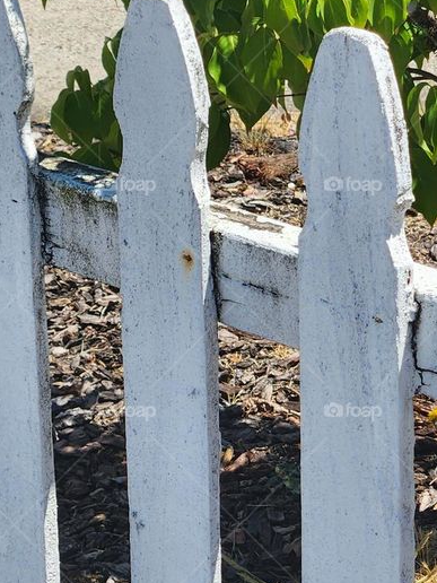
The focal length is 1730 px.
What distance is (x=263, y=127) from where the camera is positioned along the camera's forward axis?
518 centimetres

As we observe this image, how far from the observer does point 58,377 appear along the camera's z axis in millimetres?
4077

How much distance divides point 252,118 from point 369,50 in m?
0.80

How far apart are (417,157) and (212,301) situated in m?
0.58

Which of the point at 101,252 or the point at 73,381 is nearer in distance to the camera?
the point at 101,252

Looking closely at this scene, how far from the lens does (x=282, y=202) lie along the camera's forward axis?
469cm

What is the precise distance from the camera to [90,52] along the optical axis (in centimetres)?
611

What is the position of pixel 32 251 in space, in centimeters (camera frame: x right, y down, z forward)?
(-24, -5, 223)

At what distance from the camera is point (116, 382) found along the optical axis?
4.05 metres

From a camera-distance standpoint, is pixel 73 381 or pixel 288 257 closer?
pixel 288 257

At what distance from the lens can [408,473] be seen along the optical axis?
1953 millimetres

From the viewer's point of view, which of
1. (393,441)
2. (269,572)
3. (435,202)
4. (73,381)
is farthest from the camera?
(73,381)

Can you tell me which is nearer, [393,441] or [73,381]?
[393,441]

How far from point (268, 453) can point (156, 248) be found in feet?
5.74

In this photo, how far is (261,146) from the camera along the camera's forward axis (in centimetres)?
507

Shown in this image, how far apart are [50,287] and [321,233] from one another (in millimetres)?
2603

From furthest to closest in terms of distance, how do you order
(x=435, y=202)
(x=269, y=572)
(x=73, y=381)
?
(x=73, y=381)
(x=269, y=572)
(x=435, y=202)

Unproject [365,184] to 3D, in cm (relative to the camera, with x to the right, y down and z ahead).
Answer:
(16, -11, 188)

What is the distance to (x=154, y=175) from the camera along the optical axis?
2067 mm

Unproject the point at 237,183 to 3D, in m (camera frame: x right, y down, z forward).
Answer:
(0.05, -0.30, 4.85)

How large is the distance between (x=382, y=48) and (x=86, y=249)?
0.54 metres

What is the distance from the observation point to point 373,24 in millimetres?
2200

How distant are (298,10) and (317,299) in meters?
0.37
